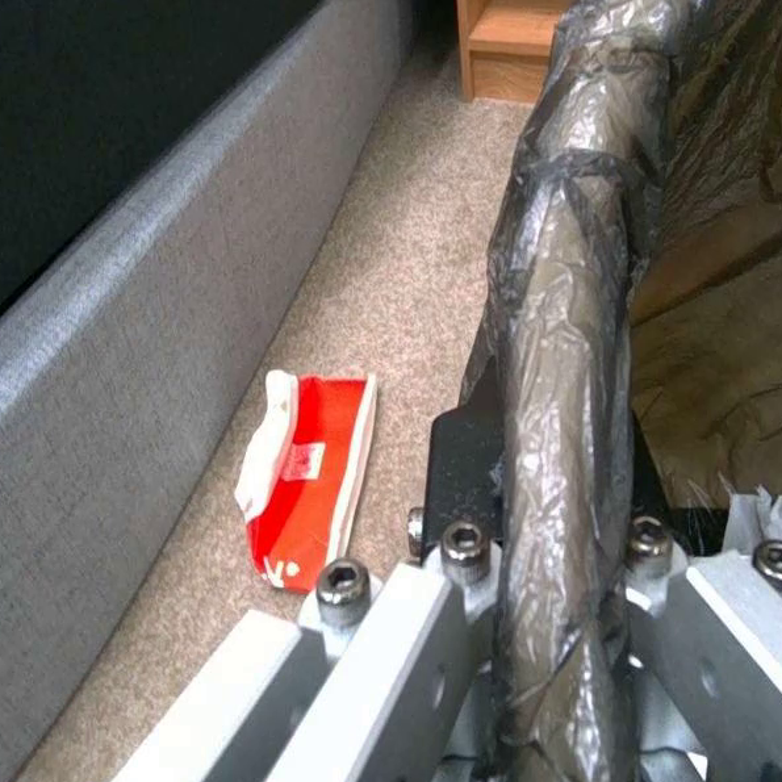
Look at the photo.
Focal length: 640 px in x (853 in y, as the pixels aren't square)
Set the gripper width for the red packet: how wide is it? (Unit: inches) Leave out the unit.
3.9

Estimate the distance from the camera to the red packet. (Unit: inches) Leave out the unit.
21.3

